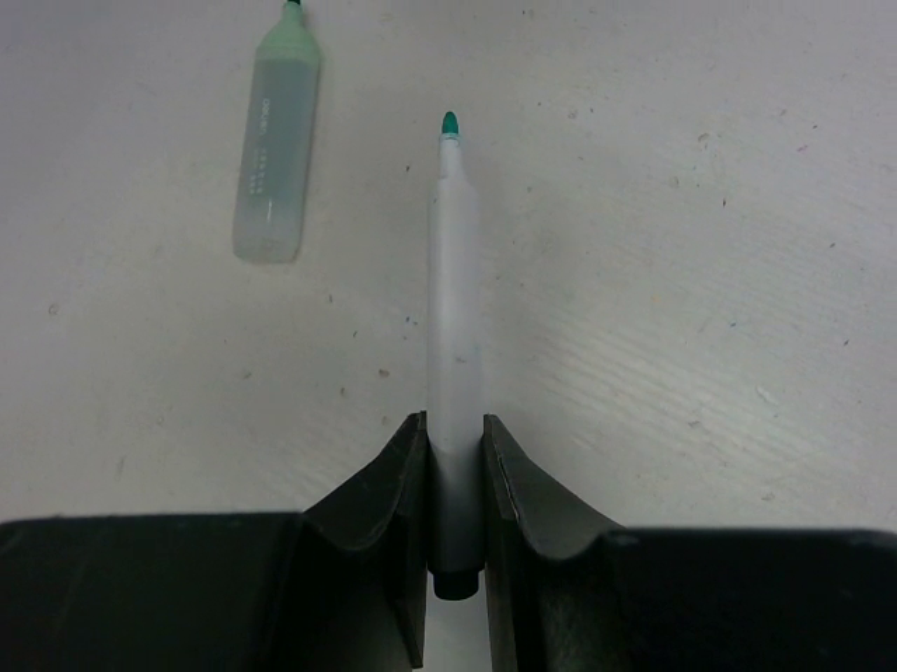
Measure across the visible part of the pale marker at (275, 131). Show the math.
Actual size ≈ 2.4 cm
Endpoints: (245, 128), (312, 136)
Size in the image = sqrt((312 - 245)^2 + (136 - 128)^2) = 67 px
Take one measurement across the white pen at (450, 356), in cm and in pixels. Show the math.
Actual size ≈ 1.2 cm
Endpoints: (427, 356), (479, 356)
Size in the image = 479 - 427 = 52 px
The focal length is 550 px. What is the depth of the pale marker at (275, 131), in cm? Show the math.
Distance = focal length * actual size / size in the image = 550 * 2.4 / 67 = 19.7 cm
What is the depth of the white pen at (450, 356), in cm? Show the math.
Distance = focal length * actual size / size in the image = 550 * 1.2 / 52 = 12.7 cm
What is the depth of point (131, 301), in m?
0.20
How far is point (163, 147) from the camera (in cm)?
21.4
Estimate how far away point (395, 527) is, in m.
0.08
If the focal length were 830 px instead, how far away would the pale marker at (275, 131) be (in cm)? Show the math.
Distance = focal length * actual size / size in the image = 830 * 2.4 / 67 = 29.7 cm
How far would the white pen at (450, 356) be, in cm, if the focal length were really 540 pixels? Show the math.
Distance = focal length * actual size / size in the image = 540 * 1.2 / 52 = 12.5 cm
